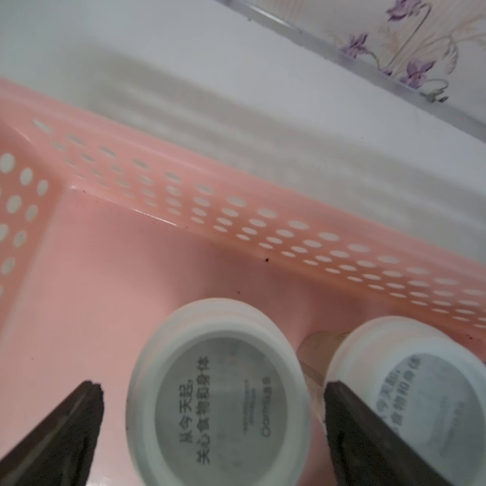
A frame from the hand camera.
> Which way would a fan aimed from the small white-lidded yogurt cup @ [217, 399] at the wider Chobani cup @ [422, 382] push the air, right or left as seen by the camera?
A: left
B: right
B
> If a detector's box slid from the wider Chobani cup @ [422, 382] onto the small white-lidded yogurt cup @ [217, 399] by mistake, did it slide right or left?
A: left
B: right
A
